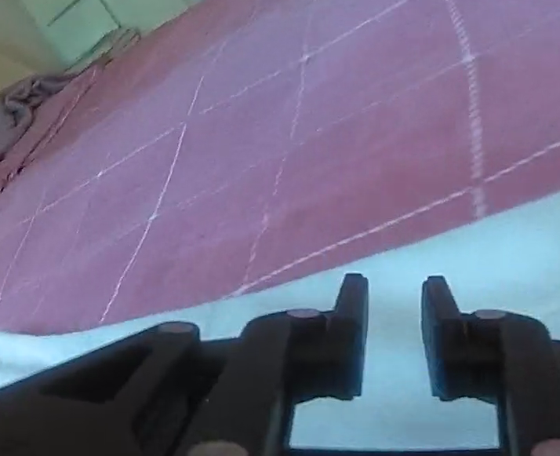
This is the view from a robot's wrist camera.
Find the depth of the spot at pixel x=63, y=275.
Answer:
57.9 cm
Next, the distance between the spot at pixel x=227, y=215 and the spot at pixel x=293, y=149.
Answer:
7.3 cm
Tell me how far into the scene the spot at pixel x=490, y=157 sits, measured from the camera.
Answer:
29.3 cm
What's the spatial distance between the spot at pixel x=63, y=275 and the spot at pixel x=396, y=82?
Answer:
38.8 cm
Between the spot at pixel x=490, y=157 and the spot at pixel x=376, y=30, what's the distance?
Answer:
27.1 cm
